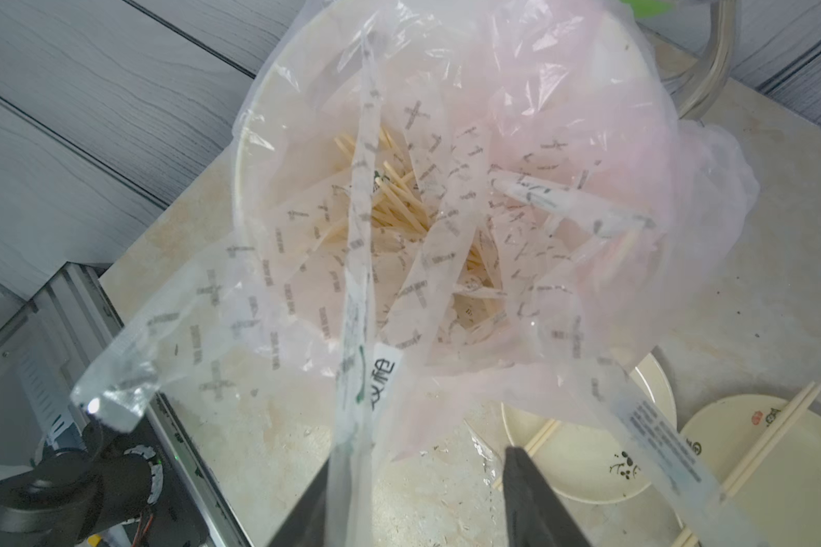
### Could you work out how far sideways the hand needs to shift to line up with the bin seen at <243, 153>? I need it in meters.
Left: 0.088 m.

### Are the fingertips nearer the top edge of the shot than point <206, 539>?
Yes.

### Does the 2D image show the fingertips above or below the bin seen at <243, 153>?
Below.

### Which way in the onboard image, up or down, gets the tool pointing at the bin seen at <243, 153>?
Up.

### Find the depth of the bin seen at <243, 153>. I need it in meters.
Approx. 0.162 m.

